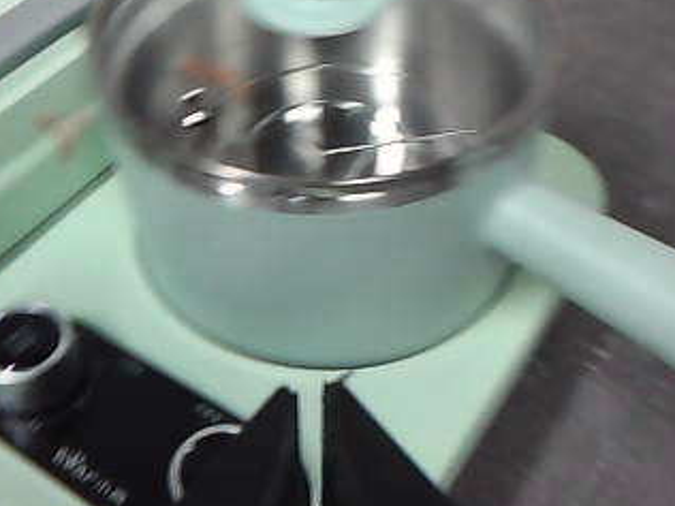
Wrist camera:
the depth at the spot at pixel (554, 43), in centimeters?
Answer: 31.4 cm
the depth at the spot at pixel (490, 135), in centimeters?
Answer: 28.8 cm
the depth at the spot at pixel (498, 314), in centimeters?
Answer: 35.2 cm
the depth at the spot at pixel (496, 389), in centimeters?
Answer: 33.3 cm
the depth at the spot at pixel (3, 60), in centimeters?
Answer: 34.2 cm
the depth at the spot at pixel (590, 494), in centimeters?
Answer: 36.4 cm
